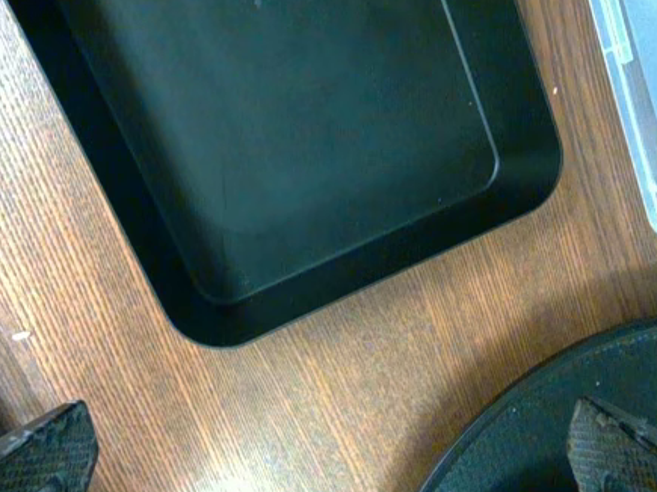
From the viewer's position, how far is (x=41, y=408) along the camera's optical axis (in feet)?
0.776

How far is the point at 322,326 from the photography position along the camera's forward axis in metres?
0.255

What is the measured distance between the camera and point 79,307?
0.768 feet

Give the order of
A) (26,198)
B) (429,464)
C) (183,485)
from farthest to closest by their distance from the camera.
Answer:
(429,464), (183,485), (26,198)

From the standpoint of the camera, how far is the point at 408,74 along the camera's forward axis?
24.4cm

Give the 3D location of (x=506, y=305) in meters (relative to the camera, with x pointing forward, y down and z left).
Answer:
(0.271, 0.033, -0.100)

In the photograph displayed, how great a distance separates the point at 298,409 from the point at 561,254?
0.169 m

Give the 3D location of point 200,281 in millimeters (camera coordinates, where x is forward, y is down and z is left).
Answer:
(240, 17, 62)

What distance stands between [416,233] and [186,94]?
0.422 feet

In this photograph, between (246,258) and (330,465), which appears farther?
(330,465)

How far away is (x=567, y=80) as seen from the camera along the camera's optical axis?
0.260m

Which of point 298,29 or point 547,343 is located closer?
point 298,29

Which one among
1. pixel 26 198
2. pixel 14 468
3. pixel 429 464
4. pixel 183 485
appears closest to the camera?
pixel 14 468

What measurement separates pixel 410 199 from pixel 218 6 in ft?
0.423

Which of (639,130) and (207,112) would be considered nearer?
(207,112)

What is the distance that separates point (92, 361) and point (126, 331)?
0.022m

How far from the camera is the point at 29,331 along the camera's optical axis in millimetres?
232

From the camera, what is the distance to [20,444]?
2.92 inches

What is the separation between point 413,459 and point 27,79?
0.271m

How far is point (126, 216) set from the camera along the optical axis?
20.4cm

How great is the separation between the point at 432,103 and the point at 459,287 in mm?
98

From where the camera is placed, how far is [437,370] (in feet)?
0.882

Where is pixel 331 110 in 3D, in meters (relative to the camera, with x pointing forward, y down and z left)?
(0.240, -0.066, -0.002)
